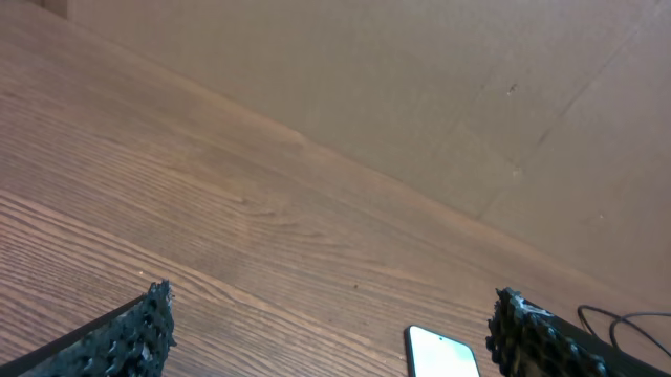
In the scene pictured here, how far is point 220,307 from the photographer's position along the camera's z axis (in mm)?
270

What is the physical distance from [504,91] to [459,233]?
24.5 centimetres

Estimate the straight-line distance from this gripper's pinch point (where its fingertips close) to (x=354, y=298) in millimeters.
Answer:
260

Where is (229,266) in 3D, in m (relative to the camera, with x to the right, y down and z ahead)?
(-0.097, 0.070, 0.306)

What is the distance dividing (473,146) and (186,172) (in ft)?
1.542

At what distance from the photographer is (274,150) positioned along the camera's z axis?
519mm

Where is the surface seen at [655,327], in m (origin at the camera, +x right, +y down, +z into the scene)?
(0.587, 0.254, 0.622)

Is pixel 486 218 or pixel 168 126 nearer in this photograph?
pixel 168 126

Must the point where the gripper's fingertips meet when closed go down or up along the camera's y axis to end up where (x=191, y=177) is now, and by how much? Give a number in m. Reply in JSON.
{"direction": "up", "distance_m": 0.047}

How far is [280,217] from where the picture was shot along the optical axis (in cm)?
39.6

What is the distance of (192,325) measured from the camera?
248 mm

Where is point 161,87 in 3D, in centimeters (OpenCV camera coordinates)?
(-27.0, -15.7, 52.3)

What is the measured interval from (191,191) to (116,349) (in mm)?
312

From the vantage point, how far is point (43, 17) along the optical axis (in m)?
0.535

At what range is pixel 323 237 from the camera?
0.402 metres

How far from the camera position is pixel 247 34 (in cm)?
55.3

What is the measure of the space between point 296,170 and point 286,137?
0.101 m

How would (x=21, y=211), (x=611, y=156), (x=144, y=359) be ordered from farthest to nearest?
(x=611, y=156)
(x=21, y=211)
(x=144, y=359)

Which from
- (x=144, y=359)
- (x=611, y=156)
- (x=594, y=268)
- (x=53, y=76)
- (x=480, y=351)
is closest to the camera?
(x=144, y=359)

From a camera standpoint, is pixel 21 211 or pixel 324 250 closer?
pixel 21 211

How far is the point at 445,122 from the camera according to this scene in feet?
1.928

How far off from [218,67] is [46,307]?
46.2cm

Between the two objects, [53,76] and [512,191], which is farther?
[512,191]

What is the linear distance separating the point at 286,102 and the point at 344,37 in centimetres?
14.5

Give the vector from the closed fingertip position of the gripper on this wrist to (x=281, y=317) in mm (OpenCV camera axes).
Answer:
(-45, 75, 191)

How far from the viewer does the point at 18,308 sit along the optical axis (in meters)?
0.209

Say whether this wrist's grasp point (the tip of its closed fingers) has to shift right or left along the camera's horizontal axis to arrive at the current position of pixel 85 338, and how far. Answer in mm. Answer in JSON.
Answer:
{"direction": "left", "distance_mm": 48}
